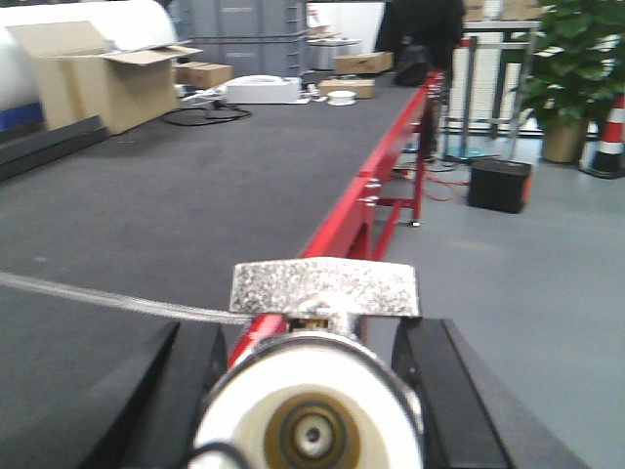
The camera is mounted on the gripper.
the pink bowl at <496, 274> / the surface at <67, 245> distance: Not in view
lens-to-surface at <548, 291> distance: 77.6 inches
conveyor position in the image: <147, 195>
